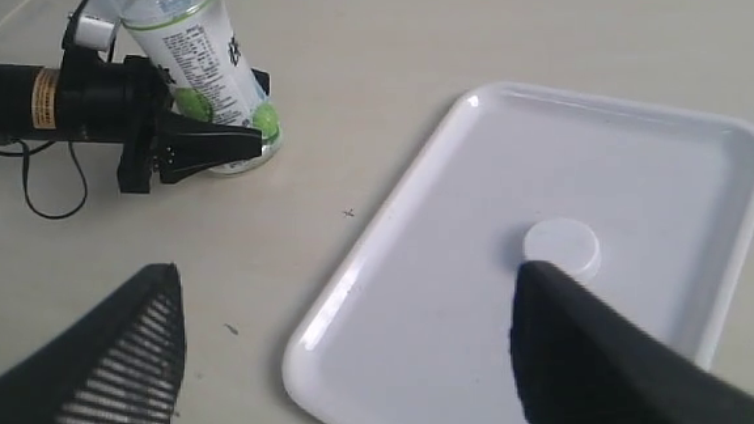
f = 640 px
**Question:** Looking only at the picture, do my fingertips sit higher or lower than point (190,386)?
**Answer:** higher

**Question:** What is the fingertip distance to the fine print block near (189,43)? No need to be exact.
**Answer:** 32 centimetres

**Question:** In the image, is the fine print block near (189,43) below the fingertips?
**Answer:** no

